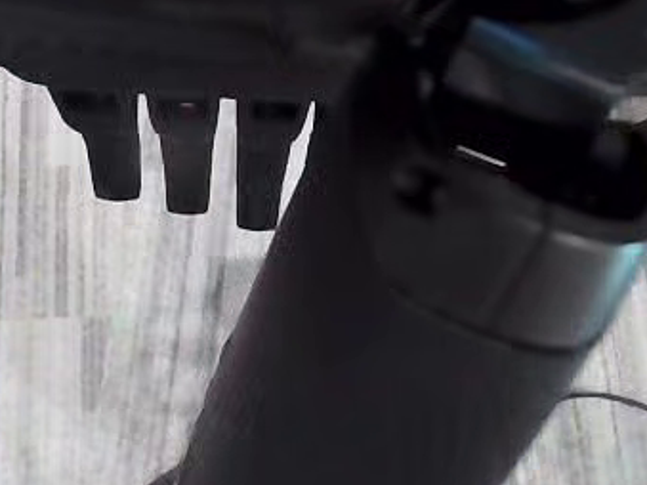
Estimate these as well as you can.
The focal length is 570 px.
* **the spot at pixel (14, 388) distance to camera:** 55cm
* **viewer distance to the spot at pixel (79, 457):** 56cm
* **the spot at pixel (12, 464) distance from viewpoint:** 54cm
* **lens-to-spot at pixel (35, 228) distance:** 60cm
